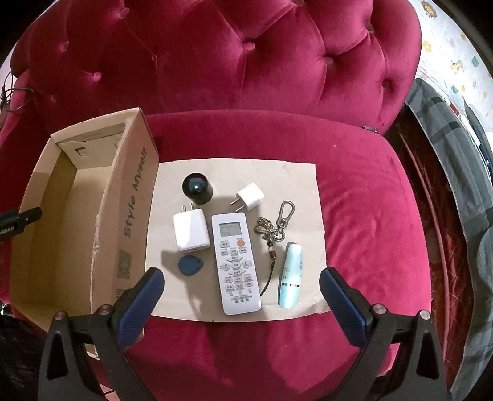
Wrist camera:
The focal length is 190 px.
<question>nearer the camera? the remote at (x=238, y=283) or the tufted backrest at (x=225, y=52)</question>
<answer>the remote</answer>
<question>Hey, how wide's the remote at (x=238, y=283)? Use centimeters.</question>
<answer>4.6 cm</answer>
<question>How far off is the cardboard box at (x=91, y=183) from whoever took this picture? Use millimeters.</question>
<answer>277 mm</answer>
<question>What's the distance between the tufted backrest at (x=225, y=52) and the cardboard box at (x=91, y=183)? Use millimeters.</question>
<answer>364 mm</answer>
